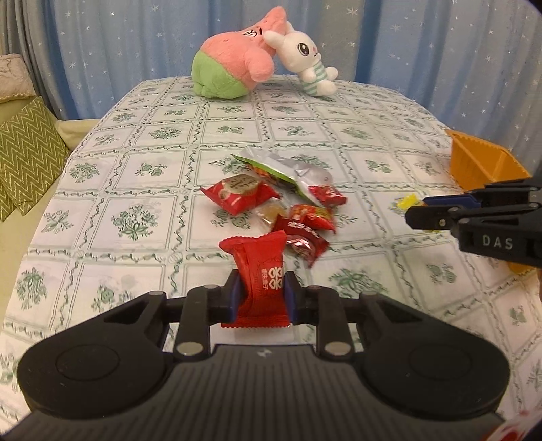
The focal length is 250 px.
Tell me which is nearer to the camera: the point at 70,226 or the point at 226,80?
the point at 70,226

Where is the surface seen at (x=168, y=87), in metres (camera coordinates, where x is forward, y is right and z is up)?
(0.519, -0.226, 0.302)

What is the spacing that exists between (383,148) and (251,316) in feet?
1.101

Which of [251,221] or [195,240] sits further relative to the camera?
[251,221]

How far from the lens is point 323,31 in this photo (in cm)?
59.0

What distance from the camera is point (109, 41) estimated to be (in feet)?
2.187

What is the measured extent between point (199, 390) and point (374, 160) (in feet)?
1.164

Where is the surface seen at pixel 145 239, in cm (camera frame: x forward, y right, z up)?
(21.6, -10.9, -2.2)

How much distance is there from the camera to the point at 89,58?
719mm

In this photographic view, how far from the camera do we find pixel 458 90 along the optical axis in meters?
0.642

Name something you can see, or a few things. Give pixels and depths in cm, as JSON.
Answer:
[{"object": "red snack packet", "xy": [261, 267], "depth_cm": 14.3}, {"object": "white rabbit plush", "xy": [308, 57], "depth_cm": 43.2}, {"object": "floral tablecloth", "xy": [135, 169], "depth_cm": 28.7}]

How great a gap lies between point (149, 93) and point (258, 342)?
1.825 feet

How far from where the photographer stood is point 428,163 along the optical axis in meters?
0.349

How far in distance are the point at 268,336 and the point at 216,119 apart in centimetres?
33.5

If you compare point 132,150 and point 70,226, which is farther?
point 132,150

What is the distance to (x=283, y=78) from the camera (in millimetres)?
599

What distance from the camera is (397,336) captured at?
0.061 metres

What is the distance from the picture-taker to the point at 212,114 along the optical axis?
401 mm
